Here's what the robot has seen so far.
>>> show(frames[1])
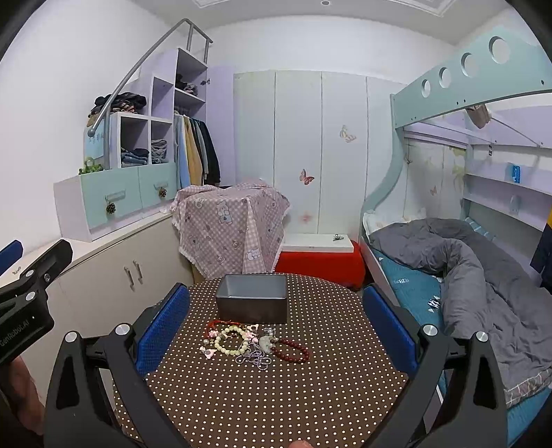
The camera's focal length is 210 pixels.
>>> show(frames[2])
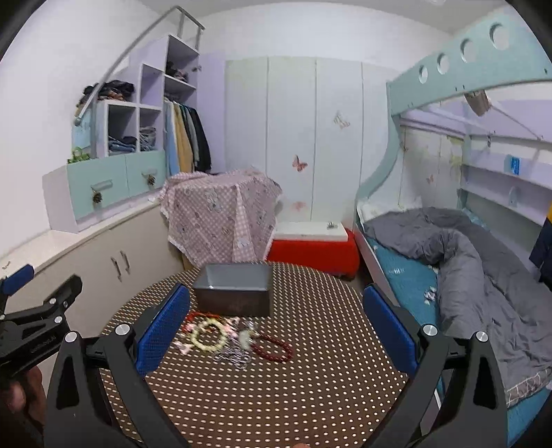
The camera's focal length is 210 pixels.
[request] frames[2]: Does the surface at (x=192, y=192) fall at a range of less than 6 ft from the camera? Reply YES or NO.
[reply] YES
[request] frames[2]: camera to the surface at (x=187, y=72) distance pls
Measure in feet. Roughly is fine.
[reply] approximately 5 ft
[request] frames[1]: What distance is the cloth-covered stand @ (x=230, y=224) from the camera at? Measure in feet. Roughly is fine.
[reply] approximately 4 ft
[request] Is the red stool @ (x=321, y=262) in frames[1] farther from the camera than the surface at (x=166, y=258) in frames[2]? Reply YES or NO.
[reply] YES
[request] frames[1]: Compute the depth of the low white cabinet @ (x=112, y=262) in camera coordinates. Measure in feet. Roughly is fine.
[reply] approximately 2 ft
